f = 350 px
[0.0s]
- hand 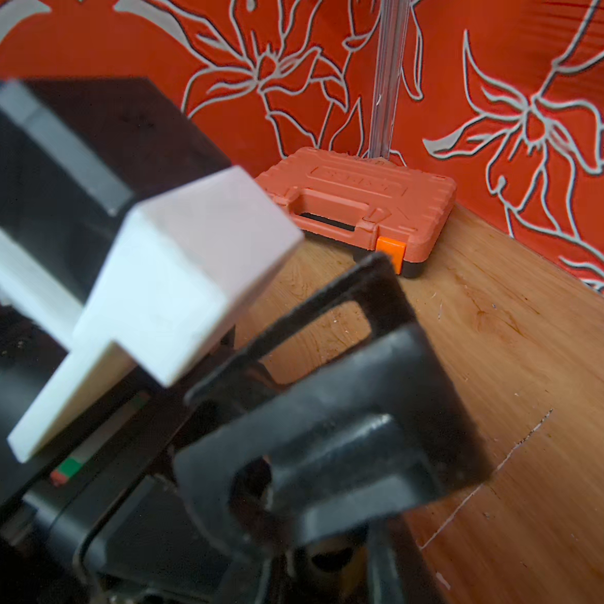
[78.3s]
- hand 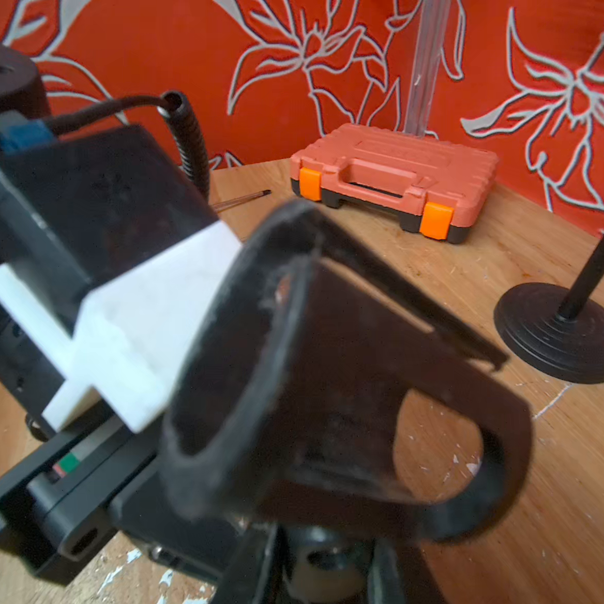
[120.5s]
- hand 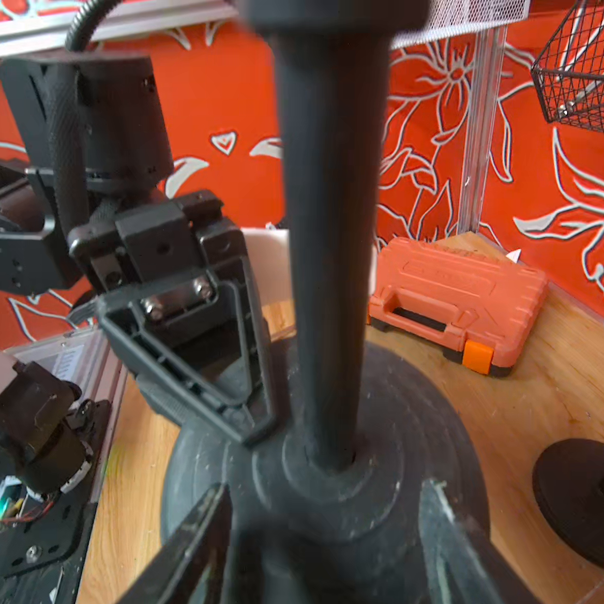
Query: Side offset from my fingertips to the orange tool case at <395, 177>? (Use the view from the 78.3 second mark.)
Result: It's 88 mm right.
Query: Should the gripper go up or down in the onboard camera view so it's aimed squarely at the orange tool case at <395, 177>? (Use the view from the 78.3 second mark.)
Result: The answer is up.
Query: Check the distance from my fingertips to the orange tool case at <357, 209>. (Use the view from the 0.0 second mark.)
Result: 393 mm.
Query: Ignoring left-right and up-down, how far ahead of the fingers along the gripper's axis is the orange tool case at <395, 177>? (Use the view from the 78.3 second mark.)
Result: 431 mm.
